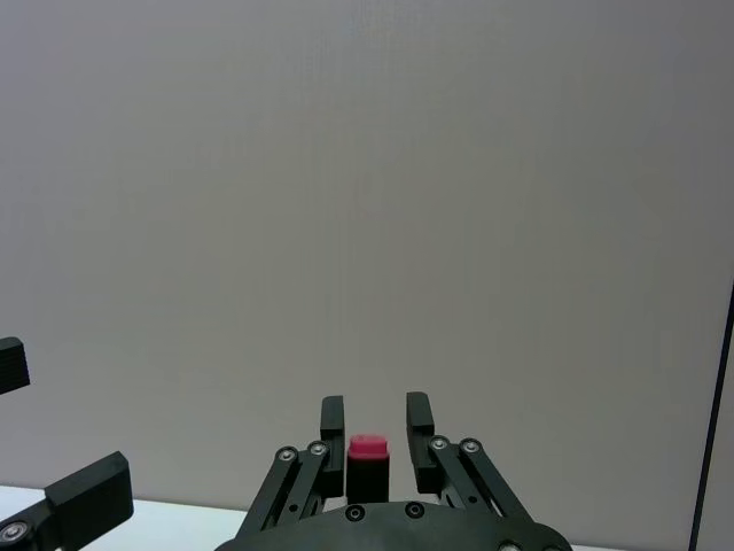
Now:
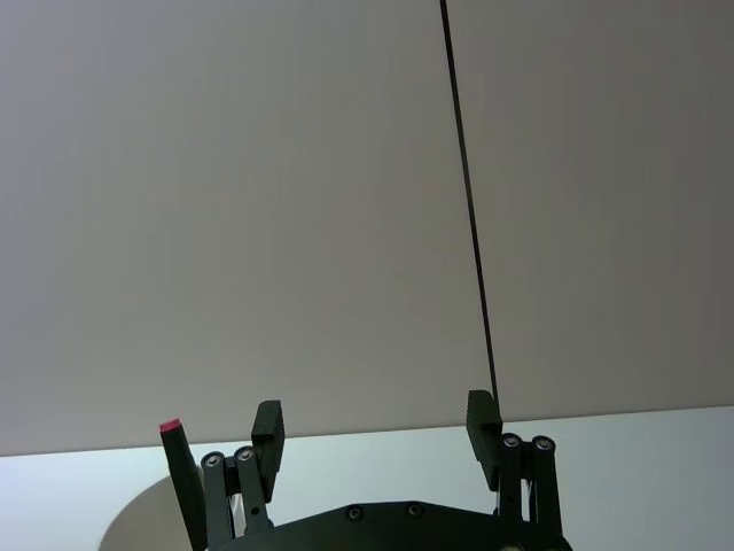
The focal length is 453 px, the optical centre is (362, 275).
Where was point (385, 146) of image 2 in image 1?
[682, 118]
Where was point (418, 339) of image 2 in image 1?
[619, 405]
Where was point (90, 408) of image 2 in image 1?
[75, 417]
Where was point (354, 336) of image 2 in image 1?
[528, 384]
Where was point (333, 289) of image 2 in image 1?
[525, 308]
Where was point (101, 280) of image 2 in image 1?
[183, 226]
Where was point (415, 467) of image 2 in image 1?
out of view
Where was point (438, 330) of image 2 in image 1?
[655, 397]
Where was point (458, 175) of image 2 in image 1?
out of view
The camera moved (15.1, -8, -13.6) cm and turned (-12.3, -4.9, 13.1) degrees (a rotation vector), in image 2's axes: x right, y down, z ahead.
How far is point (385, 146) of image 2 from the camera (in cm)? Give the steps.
Match in image 1: (682, 118)
Lens distortion: small
Corrected for the turn = (682, 118) rotated by (12.3, 4.9, -13.1) degrees = (726, -110)
Shift in x = 726 - 385 = 341 px
Pixels from centre = 726 - 362 = 364 px
Depth = (focal length * move right - pixels from centre * move ahead) / shift = (453 * 15.1 - 364 * (-13.6)) / 341 = (6840.3 - (-4950.4)) / 341 = 11790.7 / 341 = 34.6 cm
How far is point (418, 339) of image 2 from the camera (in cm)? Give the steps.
Match in image 1: (619, 405)
Lens distortion: small
Corrected for the turn = (619, 405) rotated by (12.3, 4.9, -13.1) degrees = (678, 242)
Shift in x = 678 - 418 = 260 px
Pixels from centre = 678 - 362 = 316 px
Depth = (focal length * move right - pixels from centre * move ahead) / shift = (453 * 15.1 - 316 * (-13.6)) / 260 = (6840.3 - (-4297.6)) / 260 = 11137.9 / 260 = 42.8 cm
